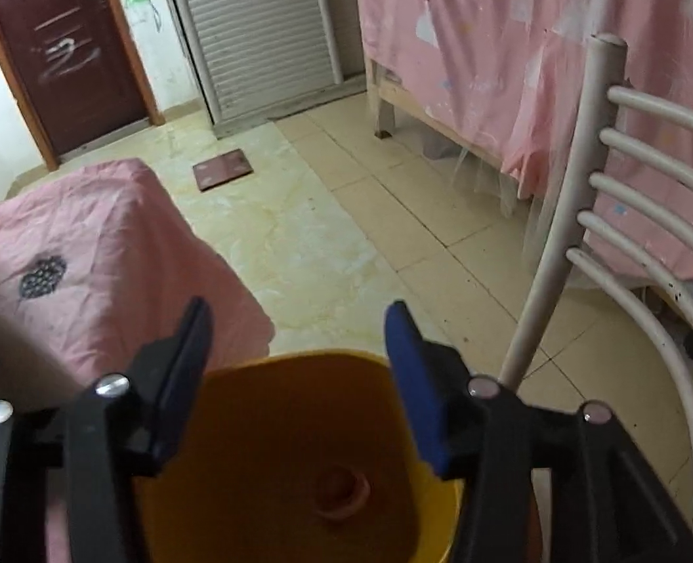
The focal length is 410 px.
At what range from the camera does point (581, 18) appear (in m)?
0.659

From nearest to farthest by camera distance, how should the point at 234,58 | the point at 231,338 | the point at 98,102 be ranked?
the point at 231,338 → the point at 234,58 → the point at 98,102

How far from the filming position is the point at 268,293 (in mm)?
1229

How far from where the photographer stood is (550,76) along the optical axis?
31.27 inches

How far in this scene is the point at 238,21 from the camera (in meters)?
1.627

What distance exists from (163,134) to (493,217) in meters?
2.003

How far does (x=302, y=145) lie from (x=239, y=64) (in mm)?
560

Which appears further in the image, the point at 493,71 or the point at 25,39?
the point at 25,39

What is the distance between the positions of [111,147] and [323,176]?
5.316 ft

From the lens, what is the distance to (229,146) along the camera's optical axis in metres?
1.940

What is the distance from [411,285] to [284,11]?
1.526 meters

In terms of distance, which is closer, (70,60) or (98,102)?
(70,60)

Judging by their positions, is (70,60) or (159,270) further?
(70,60)

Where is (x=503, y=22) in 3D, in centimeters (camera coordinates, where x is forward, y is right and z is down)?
(89.7, 46.5, -69.0)

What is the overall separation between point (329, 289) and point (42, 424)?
114.9 cm

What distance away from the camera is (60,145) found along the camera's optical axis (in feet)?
6.943

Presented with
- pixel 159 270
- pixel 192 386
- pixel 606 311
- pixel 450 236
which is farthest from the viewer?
pixel 450 236

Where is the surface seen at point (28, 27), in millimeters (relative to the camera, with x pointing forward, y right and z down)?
(1533, -1953, -1498)

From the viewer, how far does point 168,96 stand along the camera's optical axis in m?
2.248

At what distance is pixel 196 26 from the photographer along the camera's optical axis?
5.094 feet

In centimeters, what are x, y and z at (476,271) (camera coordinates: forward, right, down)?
(117.7, 39.2, -1.9)

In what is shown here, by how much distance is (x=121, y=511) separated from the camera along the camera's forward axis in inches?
1.89

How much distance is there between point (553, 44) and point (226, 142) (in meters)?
1.681
